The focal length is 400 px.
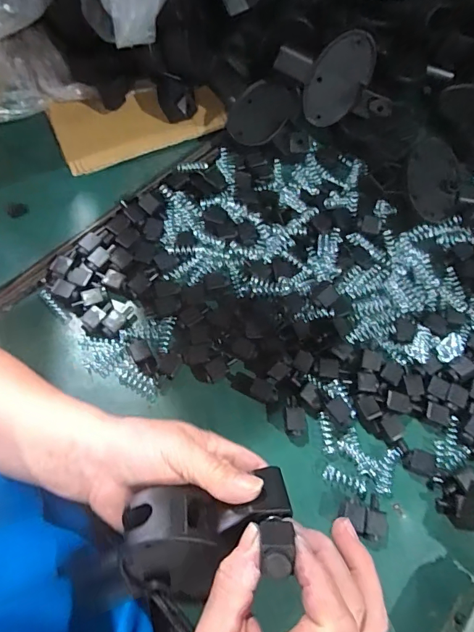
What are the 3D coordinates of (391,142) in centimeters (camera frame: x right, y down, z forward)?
(18.4, -20.7, 48.2)

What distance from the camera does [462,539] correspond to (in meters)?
0.36

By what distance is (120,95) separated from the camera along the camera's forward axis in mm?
499

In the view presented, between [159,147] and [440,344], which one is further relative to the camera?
[159,147]

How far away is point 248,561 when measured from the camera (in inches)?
8.51

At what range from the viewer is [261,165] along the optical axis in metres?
0.49

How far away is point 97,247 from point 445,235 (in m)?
0.40

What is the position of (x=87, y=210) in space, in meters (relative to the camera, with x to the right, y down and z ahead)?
(-0.175, -0.123, 0.472)

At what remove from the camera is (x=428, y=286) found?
44.9 centimetres

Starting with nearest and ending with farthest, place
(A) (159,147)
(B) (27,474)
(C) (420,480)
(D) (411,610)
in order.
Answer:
(B) (27,474) → (D) (411,610) → (C) (420,480) → (A) (159,147)

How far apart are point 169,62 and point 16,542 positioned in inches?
18.98

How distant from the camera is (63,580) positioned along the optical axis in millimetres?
284

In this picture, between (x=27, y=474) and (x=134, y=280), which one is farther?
(x=134, y=280)

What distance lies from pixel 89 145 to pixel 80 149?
1.2 centimetres

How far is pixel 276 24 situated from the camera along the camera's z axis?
44.5 centimetres

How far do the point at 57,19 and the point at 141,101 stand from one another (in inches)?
4.87

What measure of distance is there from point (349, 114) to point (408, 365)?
0.31 metres

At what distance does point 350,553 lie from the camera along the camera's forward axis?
9.01 inches

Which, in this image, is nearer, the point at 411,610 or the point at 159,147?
the point at 411,610

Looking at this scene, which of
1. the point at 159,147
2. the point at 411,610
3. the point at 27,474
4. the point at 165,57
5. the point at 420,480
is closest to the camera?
the point at 27,474

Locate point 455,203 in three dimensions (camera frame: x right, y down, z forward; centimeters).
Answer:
(25.2, -13.0, 46.7)

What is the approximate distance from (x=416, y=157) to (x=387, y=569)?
429 mm

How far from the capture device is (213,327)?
418 millimetres
